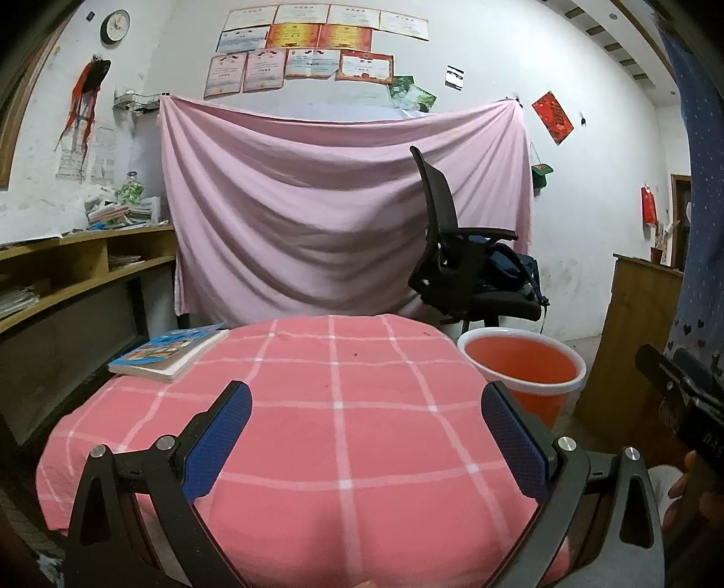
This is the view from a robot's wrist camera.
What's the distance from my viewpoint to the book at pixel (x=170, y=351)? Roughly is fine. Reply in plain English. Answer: Along the camera's viewing axis, the book at pixel (x=170, y=351) is 33 cm out.
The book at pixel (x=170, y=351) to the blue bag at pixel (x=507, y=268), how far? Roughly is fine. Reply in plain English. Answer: A straight line from the book at pixel (x=170, y=351) to the blue bag at pixel (x=507, y=268) would be 93 cm long.
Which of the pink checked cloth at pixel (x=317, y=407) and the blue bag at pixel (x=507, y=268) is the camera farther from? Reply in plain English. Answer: When the pink checked cloth at pixel (x=317, y=407) and the blue bag at pixel (x=507, y=268) are compared by camera distance, the farther is the blue bag.
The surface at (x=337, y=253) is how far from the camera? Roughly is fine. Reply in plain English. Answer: The surface at (x=337, y=253) appears at a camera distance of 119 cm.
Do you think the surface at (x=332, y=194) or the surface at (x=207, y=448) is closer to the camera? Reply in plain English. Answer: Of the surface at (x=332, y=194) and the surface at (x=207, y=448), the one in front from the camera's view is the surface at (x=207, y=448).
